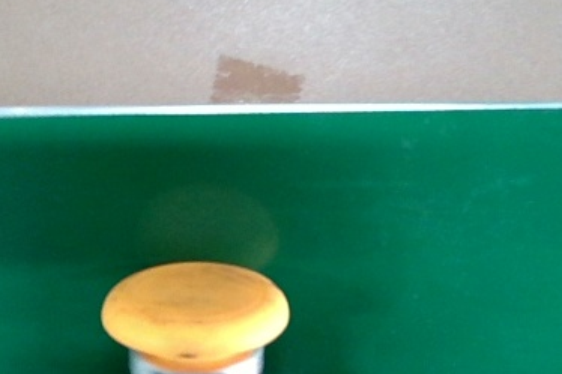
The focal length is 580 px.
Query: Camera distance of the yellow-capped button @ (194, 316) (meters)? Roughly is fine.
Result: It's roughly 0.12 m from the lens.
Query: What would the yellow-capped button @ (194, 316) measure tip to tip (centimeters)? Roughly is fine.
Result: 4 cm, roughly.
